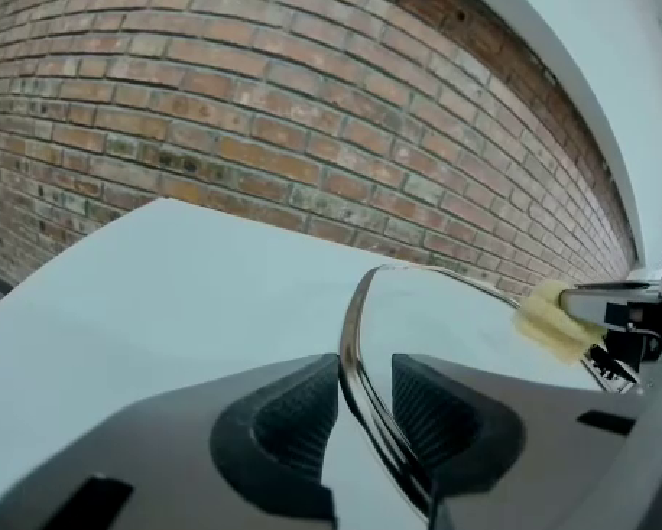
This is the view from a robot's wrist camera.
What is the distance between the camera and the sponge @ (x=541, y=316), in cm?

17

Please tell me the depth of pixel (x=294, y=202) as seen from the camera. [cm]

48

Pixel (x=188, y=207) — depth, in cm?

34

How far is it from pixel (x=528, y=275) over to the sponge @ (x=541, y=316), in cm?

80

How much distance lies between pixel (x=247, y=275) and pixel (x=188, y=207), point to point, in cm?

20

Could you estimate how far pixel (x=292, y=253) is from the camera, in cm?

32

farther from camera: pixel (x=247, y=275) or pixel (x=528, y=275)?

pixel (x=528, y=275)

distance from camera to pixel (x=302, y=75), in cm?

35

